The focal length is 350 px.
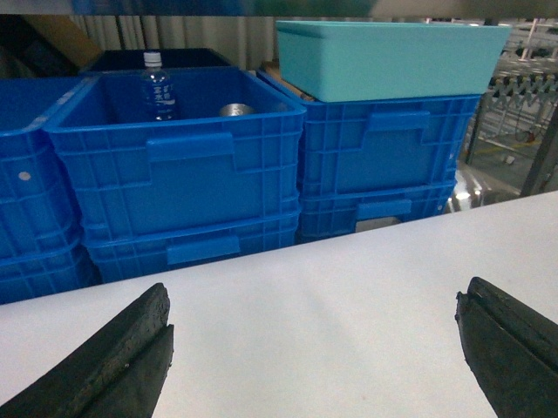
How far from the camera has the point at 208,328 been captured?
0.410m

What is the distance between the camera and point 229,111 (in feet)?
2.109

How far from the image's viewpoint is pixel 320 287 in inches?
18.60

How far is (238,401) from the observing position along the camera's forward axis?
1.091 ft

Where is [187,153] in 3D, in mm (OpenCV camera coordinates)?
(-119, -77, 428)

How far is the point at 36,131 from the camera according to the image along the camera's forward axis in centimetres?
38.4

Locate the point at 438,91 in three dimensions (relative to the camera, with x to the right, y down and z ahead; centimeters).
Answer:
(23.8, -19.7, 55.0)

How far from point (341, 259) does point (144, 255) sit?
282 mm

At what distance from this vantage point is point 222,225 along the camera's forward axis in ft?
1.668

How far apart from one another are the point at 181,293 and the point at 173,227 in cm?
9.3

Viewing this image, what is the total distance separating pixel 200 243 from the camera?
50.2cm

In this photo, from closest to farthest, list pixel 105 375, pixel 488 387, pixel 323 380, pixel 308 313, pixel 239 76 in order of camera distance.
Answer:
1. pixel 105 375
2. pixel 488 387
3. pixel 323 380
4. pixel 308 313
5. pixel 239 76

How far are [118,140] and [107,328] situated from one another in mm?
378

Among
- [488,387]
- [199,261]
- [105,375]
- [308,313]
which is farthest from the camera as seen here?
[199,261]

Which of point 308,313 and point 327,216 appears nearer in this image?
point 308,313

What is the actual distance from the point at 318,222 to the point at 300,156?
0.398 ft

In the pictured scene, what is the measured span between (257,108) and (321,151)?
21.0 cm

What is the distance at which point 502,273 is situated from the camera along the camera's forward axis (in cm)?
50.7

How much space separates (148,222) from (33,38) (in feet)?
3.118

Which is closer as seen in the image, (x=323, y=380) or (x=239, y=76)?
(x=323, y=380)

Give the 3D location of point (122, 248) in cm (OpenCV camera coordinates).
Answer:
(-22.3, 4.3, 47.9)

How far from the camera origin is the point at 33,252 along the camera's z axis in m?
0.437

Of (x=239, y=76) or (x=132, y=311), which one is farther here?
(x=239, y=76)
